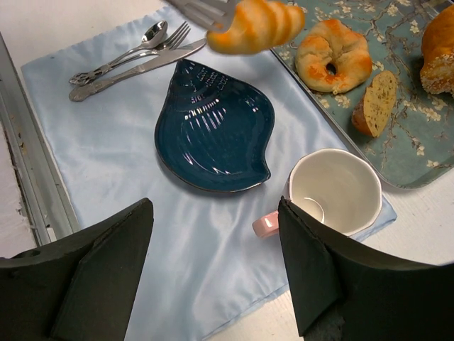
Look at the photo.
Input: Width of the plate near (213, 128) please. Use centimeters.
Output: About 14.8 centimeters.
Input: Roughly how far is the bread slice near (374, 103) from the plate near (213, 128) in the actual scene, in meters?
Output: About 0.211 meters, straight-line.
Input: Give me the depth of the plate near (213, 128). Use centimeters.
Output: 37.1 centimeters.
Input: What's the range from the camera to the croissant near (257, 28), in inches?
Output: 12.3 inches or so.
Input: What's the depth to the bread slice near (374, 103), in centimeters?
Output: Estimated at 35.5 centimeters.
